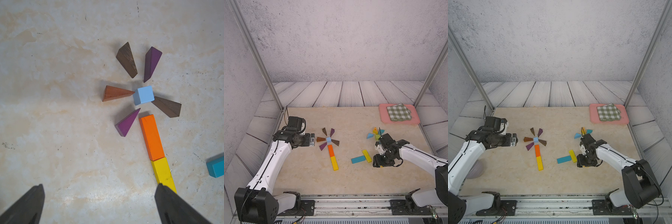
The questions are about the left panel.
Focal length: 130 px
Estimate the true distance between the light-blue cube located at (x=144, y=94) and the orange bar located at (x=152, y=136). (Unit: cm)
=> Going straight from the light-blue cube located at (x=144, y=94) to the orange bar located at (x=152, y=136) covers 8.2 centimeters.
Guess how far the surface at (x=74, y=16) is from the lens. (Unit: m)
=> Seen from the camera, the surface at (x=74, y=16) lies at a depth of 0.276 meters.
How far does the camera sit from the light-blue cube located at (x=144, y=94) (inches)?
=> The estimated depth of the light-blue cube located at (x=144, y=94) from the camera is 10.3 inches.
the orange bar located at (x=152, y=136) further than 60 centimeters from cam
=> nope
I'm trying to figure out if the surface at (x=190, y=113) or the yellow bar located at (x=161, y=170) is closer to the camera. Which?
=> Looking at the surface at (x=190, y=113) and the yellow bar located at (x=161, y=170), the camera sits closer to the yellow bar located at (x=161, y=170).
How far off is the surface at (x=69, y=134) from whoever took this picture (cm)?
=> The distance between the lens and the surface at (x=69, y=134) is 25.0 centimeters.
